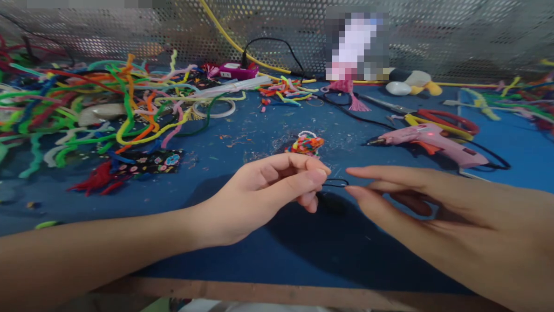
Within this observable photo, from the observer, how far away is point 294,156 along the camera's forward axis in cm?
14.1

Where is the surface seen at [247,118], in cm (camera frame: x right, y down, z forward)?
(-6.0, -9.9, 28.5)

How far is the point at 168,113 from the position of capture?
0.270 meters

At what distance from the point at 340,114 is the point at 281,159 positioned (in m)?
0.253

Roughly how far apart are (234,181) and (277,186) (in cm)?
4.3

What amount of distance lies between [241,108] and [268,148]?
14.7 cm

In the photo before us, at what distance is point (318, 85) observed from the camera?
39.3 centimetres

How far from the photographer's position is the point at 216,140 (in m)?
0.242

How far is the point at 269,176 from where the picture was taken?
139mm

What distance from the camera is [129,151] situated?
0.209 metres

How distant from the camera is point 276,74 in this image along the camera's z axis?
41.7 centimetres

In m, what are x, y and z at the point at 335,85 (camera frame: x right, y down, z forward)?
(0.142, -0.233, 0.369)

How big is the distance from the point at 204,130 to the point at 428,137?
1.239 feet

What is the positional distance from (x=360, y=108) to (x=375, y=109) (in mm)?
32

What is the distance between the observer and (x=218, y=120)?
0.273 metres

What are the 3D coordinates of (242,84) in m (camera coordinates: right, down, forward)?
(-0.087, -0.238, 0.353)

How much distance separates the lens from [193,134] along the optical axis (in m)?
0.239
